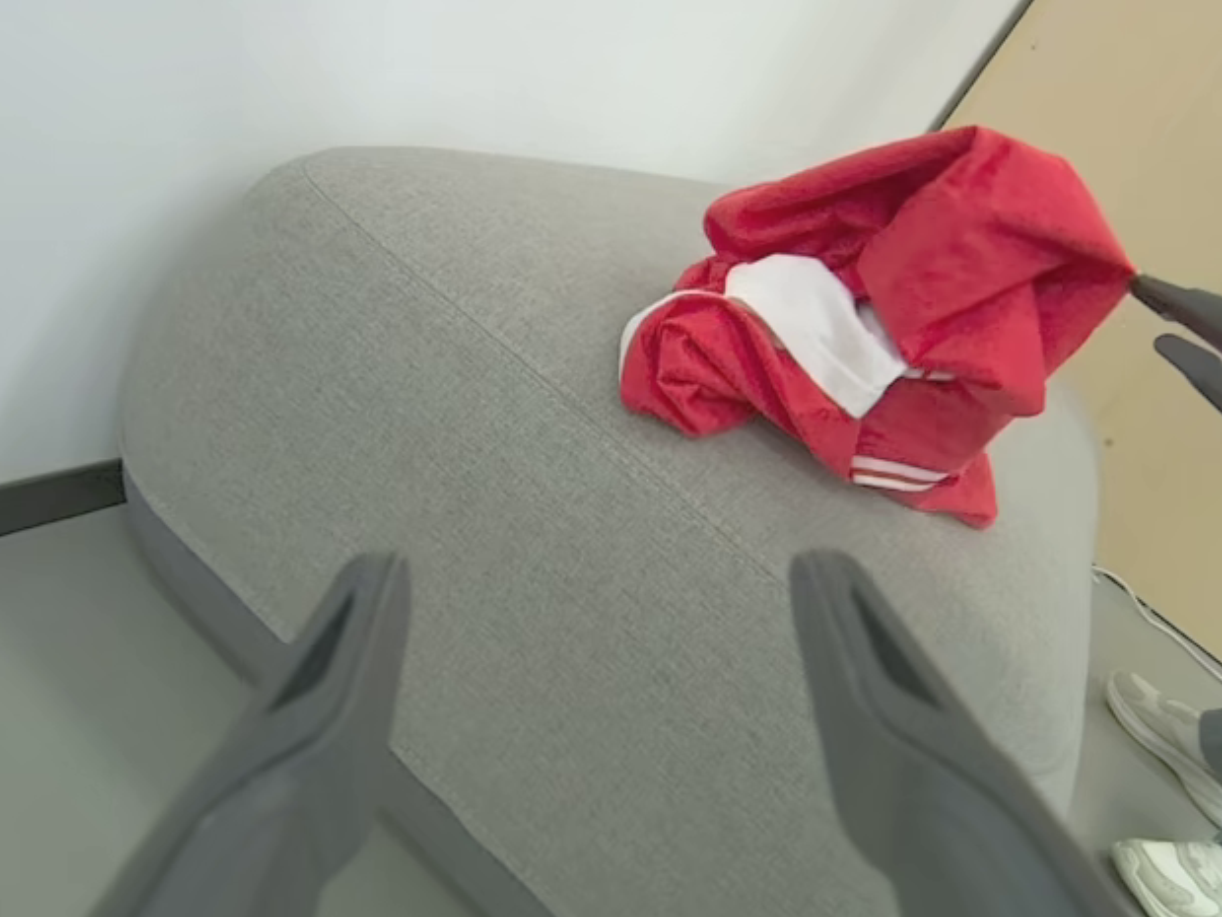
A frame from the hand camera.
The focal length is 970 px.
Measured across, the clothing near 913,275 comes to eighteen centimetres.
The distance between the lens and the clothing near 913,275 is forty-two centimetres.
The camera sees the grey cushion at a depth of forty-eight centimetres.
